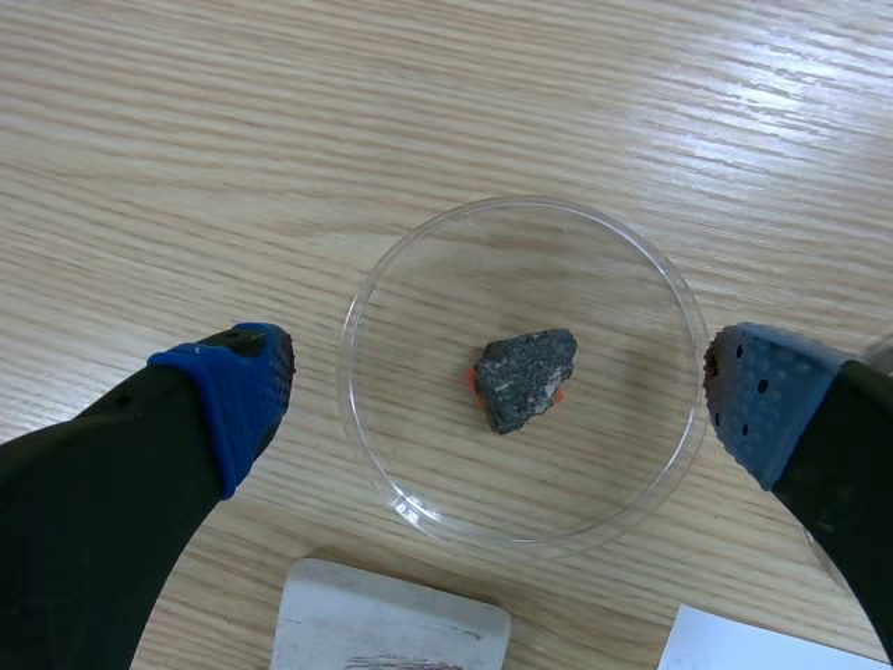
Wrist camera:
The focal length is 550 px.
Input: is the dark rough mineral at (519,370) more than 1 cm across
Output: yes
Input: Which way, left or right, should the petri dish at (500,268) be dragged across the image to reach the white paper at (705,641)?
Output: right
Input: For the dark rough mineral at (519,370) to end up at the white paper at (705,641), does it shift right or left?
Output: right
